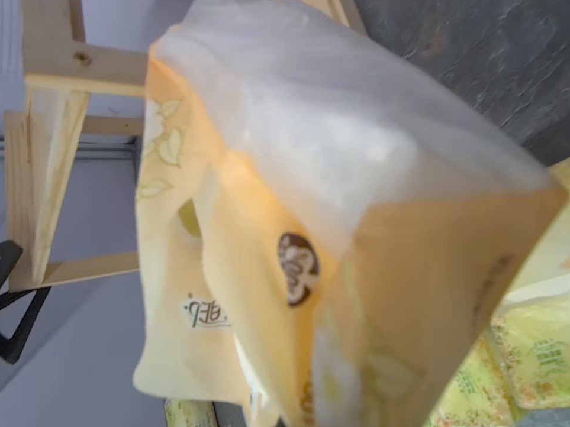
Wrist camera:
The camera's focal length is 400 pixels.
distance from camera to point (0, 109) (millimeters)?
807

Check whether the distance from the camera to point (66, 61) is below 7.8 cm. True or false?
False

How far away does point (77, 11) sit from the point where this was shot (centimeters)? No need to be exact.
20

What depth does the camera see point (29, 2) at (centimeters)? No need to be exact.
19

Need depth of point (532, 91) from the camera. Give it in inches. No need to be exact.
8

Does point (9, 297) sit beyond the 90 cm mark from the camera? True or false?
False

